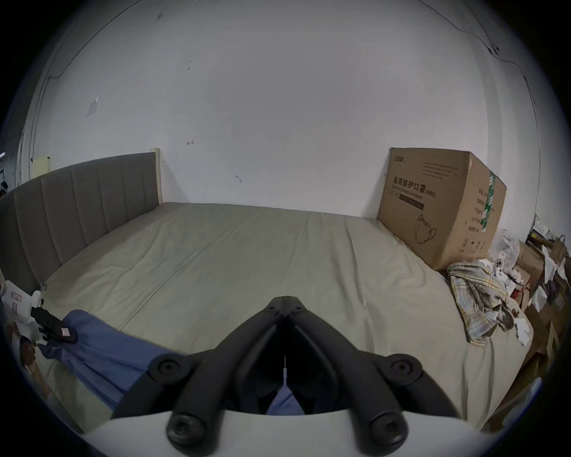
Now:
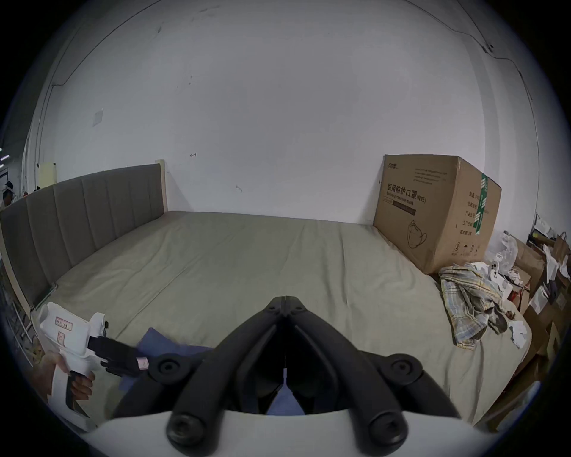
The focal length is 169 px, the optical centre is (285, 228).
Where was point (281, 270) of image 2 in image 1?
[290, 267]
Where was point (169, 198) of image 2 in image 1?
[164, 188]
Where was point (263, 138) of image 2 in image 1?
[266, 125]
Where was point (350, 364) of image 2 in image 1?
on the gripper
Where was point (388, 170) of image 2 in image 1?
[395, 163]
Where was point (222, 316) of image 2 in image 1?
[227, 321]
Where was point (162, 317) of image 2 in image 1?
[158, 324]
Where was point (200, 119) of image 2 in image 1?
[198, 106]
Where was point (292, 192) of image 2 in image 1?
[294, 183]
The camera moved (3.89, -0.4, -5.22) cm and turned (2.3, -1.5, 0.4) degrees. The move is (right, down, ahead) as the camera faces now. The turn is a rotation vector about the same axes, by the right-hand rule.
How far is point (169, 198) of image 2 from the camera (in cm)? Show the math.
Match in image 1: (164, 188)
Lens distortion: too large to triangulate
Depth ≈ 103.7 cm
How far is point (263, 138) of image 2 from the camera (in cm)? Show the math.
Match in image 1: (266, 125)
Lens distortion: too large to triangulate
Depth ≈ 91.5 cm
